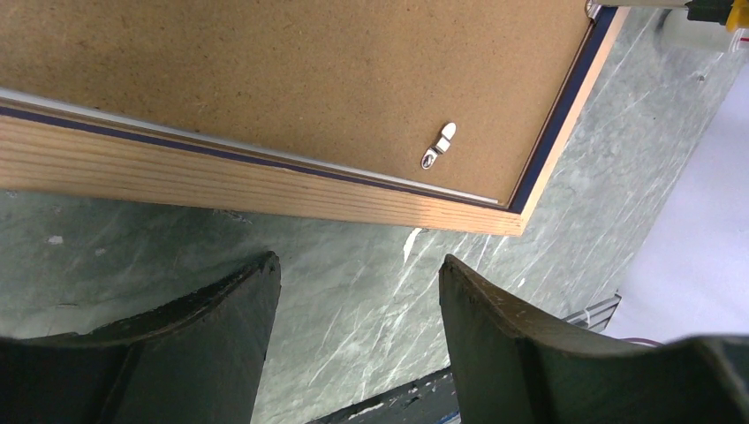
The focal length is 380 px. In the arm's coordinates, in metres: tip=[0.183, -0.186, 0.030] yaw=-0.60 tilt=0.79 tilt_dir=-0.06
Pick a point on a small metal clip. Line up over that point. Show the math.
Small metal clip: at (441, 146)
Going straight down, the gripper lands at: (325, 236)
Gap right in the picture ≈ 0.054 m
Gap up in the picture ≈ 0.032 m
Picture right, in the arm's axes = (cos(yaw), sin(yaw)) = (cos(-0.60), sin(-0.60)) = (0.825, -0.565)
Picture up, in the arm's axes = (-sin(yaw), cos(yaw)) = (0.565, 0.825)
Move = gap right × picture right + gap up × picture up = 0.054 × (0.825, -0.565) + 0.032 × (0.565, 0.825) = (0.063, -0.004) m
Goal = tip + move = (0.183, -0.186) + (0.063, -0.004) = (0.246, -0.190) m
Length of the move = √(0.063² + (-0.004)²) = 0.063 m
Lined up already (within 0.02 m)? 0.063 ≥ 0.02, so no
